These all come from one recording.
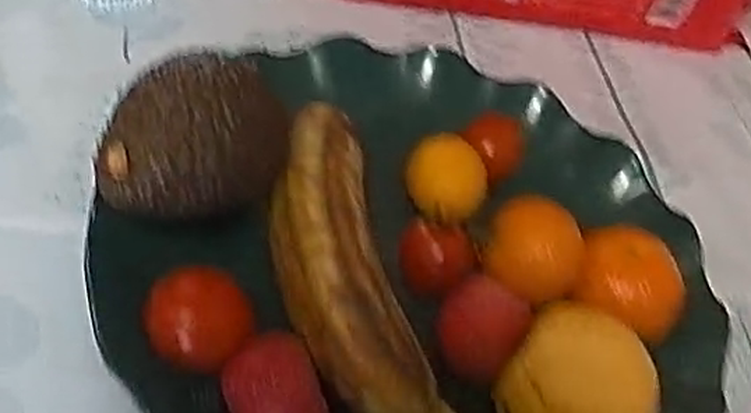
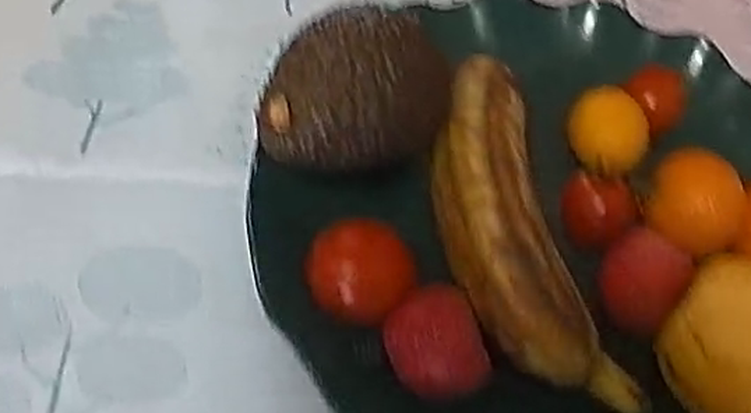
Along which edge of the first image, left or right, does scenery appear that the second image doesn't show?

right

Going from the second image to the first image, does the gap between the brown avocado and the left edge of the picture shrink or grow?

shrink

